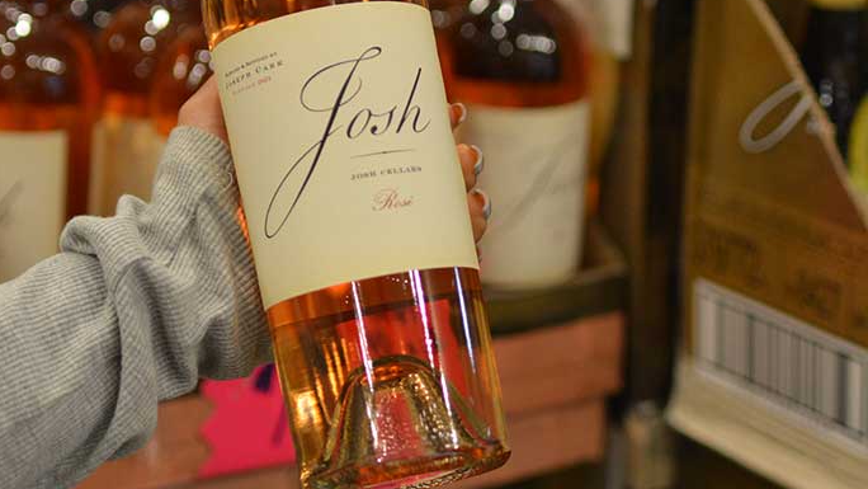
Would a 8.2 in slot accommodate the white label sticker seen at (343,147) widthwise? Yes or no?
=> yes
